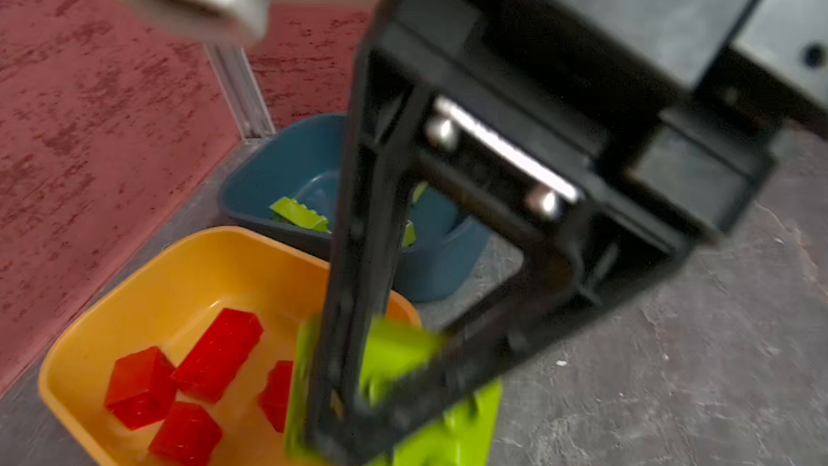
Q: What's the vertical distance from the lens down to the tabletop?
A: About 27.5 cm.
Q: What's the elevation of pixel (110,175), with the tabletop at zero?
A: About 5.9 cm.
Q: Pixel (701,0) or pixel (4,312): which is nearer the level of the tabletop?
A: Pixel (4,312).
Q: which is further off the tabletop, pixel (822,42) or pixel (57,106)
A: Pixel (822,42).
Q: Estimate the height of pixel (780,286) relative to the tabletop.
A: About 0.0 cm.
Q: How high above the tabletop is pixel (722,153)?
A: About 23.1 cm.
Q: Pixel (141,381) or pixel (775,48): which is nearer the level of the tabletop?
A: Pixel (141,381).
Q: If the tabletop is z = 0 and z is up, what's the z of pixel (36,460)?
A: About 0.0 cm.
